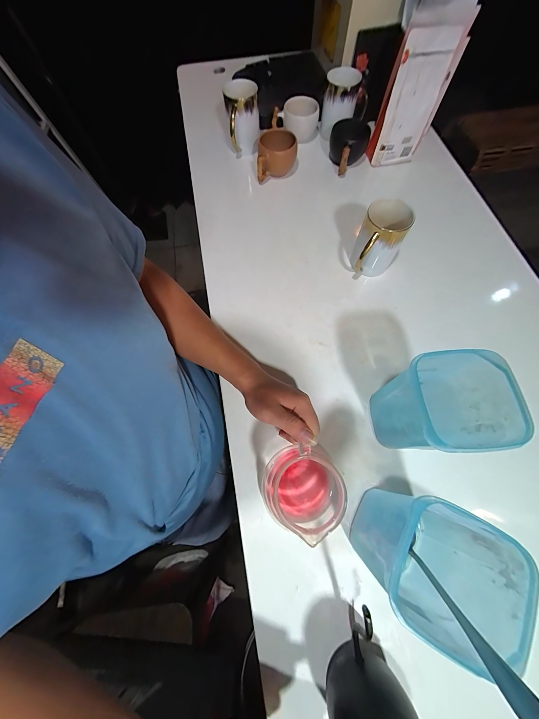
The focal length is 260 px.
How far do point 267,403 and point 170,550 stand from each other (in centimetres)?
117.5

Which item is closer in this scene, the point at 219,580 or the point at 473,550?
the point at 473,550

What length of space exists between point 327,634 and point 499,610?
0.19 metres

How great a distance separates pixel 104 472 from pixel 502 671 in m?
0.32

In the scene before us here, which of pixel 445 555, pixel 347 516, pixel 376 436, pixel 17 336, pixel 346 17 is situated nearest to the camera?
pixel 17 336

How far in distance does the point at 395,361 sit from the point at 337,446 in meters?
0.17

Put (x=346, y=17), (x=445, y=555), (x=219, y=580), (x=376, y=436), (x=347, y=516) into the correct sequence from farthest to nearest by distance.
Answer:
(x=219, y=580), (x=346, y=17), (x=376, y=436), (x=347, y=516), (x=445, y=555)

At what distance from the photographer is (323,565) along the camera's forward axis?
1.059 feet

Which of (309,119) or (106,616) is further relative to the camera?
(106,616)

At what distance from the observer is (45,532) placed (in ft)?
0.54

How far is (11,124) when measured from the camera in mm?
158

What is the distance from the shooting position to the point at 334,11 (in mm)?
536

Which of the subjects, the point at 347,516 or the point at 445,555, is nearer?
the point at 445,555

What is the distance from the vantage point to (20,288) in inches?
5.43

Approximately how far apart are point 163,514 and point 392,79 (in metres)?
0.83

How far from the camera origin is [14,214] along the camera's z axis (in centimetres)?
14.2

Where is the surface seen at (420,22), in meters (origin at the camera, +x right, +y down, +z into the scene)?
(0.248, -0.551, 0.421)

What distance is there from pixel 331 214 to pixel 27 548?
0.65m

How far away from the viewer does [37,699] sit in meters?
0.22

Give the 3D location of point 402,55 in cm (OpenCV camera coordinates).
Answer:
(23.2, -52.9, 44.8)

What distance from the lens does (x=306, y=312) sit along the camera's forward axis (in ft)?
1.51

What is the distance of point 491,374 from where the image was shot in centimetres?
26.7

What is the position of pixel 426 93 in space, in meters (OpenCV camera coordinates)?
(0.296, -0.503, 0.487)
